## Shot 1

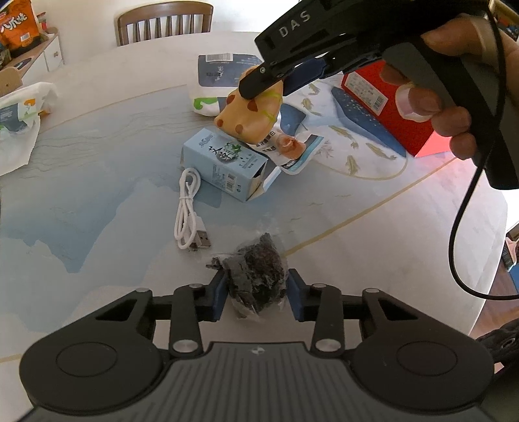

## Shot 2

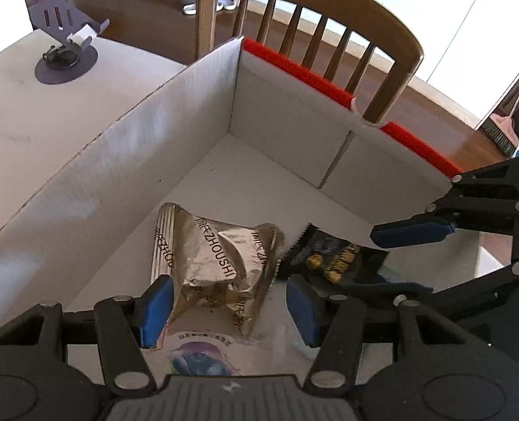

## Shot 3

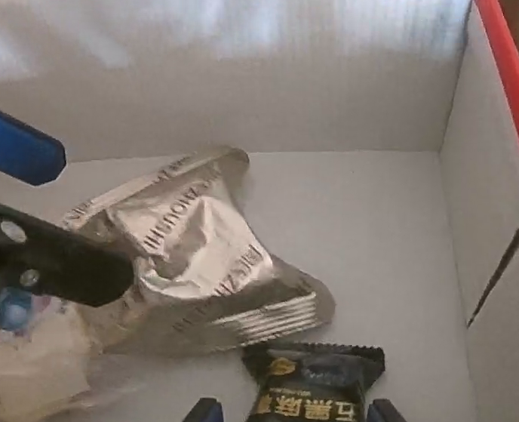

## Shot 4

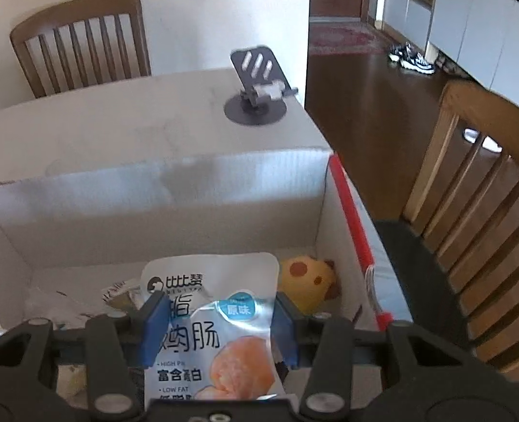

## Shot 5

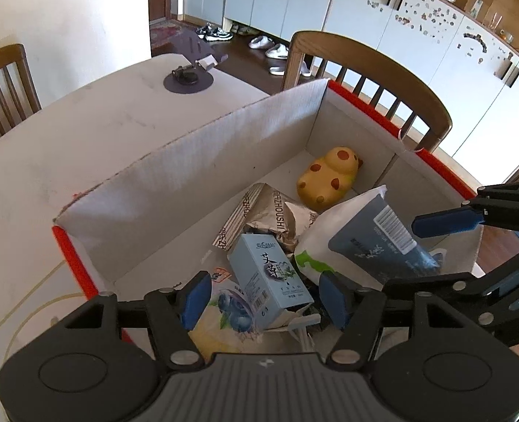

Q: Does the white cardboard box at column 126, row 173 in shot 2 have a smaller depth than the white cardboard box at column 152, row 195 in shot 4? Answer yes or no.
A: Yes.
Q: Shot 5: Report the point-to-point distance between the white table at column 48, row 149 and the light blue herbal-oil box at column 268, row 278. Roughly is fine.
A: 34 centimetres.
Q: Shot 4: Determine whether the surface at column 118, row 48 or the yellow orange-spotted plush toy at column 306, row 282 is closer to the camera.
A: The yellow orange-spotted plush toy at column 306, row 282.
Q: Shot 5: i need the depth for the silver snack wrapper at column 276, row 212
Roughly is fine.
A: 23 centimetres.
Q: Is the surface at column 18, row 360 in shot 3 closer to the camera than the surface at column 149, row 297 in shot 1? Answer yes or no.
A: No.
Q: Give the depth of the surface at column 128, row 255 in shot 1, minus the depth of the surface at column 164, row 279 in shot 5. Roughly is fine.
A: -6 centimetres.
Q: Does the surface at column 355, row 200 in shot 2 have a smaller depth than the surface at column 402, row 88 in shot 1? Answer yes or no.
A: No.
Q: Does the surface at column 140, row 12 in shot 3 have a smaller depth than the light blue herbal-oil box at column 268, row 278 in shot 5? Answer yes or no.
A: No.
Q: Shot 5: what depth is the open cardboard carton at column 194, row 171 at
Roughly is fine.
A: 21 centimetres.
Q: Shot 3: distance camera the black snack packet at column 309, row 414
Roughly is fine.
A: 17 centimetres.
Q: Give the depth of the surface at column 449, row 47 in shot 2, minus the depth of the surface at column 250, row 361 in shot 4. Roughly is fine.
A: 125 centimetres.
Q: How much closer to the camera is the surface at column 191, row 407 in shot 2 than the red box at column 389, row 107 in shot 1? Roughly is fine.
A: 27 centimetres.
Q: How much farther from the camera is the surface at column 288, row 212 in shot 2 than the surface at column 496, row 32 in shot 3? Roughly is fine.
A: 10 centimetres.
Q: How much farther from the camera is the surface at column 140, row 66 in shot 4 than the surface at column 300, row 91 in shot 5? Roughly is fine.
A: 81 centimetres.
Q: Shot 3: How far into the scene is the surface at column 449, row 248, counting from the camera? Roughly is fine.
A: 25 centimetres.
